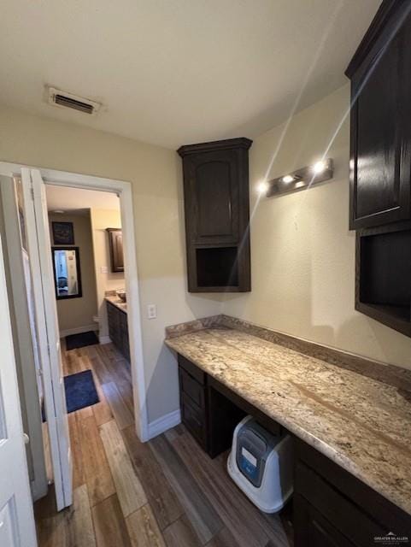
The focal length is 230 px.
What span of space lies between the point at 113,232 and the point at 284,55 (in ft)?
12.4

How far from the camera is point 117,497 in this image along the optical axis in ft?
4.88

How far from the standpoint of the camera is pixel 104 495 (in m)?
1.51

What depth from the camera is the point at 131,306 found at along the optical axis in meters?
1.83

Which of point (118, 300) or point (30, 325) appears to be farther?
point (118, 300)

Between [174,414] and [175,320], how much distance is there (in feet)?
2.91

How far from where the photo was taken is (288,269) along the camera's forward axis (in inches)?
66.6

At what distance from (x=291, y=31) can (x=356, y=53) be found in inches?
13.7

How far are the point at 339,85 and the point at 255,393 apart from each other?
1752 millimetres

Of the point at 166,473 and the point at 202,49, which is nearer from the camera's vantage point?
the point at 202,49

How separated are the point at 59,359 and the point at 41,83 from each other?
1.64m

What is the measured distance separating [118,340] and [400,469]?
3.68 m

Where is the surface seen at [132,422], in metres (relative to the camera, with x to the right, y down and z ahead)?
(-0.70, 1.44, 2.18)

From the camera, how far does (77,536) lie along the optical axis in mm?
1284

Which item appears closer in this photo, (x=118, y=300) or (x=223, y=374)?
(x=223, y=374)

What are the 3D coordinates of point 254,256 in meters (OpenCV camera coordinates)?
(0.42, -0.14, 1.95)

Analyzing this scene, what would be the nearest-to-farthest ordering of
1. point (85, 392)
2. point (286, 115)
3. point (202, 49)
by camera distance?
point (202, 49) < point (286, 115) < point (85, 392)

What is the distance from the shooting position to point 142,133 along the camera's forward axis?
169 centimetres

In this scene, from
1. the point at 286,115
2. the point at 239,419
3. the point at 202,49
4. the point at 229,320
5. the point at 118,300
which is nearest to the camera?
the point at 202,49

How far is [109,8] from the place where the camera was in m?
0.83

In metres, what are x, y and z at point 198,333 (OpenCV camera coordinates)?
(-0.06, 0.56, 2.08)

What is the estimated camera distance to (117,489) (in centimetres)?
154

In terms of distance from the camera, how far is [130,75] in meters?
1.15
